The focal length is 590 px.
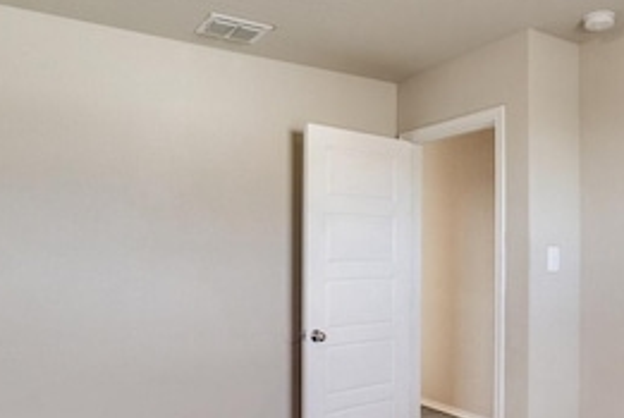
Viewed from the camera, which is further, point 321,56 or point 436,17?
point 321,56

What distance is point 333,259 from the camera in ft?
10.8

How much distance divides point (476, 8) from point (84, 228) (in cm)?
211

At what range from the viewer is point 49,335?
2868mm

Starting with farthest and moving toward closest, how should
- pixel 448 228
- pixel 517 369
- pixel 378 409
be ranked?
pixel 448 228
pixel 378 409
pixel 517 369

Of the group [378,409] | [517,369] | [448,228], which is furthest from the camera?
[448,228]

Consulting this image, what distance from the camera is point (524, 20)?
9.16 ft

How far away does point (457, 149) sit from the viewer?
197 inches

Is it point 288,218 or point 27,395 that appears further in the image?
point 288,218

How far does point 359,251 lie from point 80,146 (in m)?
1.52

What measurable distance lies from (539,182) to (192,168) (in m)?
1.79

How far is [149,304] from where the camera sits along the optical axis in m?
3.08

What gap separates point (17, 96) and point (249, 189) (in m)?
1.15

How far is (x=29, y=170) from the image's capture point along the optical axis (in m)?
2.91

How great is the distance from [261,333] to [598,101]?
220 cm

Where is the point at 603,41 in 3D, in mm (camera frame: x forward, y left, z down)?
(2918, -1503, -841)

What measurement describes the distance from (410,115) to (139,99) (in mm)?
1583

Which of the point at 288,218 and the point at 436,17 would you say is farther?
the point at 288,218

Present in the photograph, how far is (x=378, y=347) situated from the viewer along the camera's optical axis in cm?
341

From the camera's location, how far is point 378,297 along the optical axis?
342 cm

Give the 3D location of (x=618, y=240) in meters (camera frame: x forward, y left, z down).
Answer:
(2.76, -1.54, 0.16)

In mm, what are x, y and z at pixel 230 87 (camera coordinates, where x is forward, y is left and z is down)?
(3379, 410, -643)

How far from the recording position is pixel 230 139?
335cm
